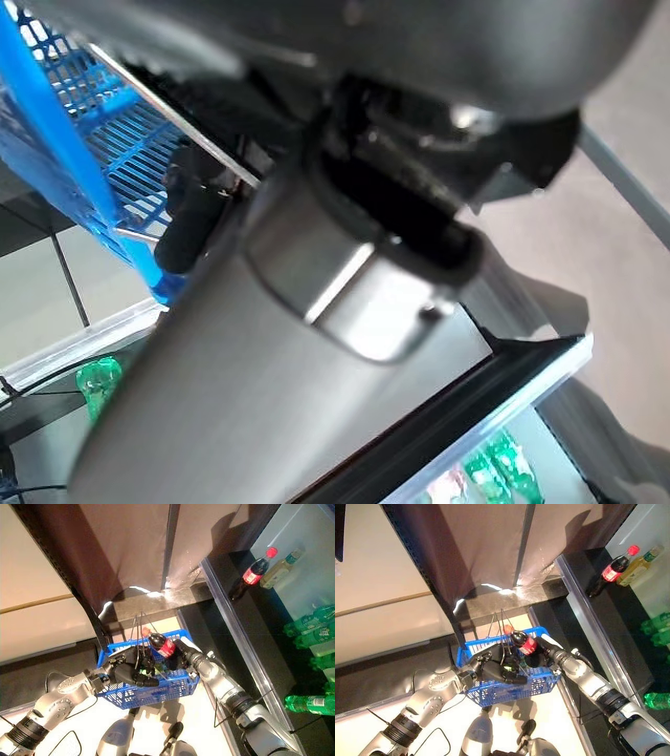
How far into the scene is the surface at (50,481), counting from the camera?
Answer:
about 593mm
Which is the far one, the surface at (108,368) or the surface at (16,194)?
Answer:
the surface at (16,194)
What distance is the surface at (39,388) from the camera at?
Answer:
about 466mm
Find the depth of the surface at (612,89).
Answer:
about 485mm
